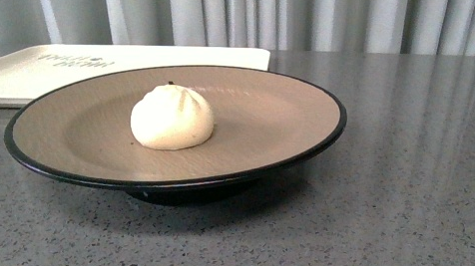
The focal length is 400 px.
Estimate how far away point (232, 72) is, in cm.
36.5
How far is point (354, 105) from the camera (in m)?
0.447
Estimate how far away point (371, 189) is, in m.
0.283
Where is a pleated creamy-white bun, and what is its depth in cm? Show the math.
Pixel: (173, 119)
Edge pixels: (131, 117), (214, 117)
Size in pixels = 214 - 131 = 83 px
Actual size ~ 5.7 cm
Distance from the camera = focal length * actual size / size in pixels = 400 * 5.7 / 83 = 27.5 cm
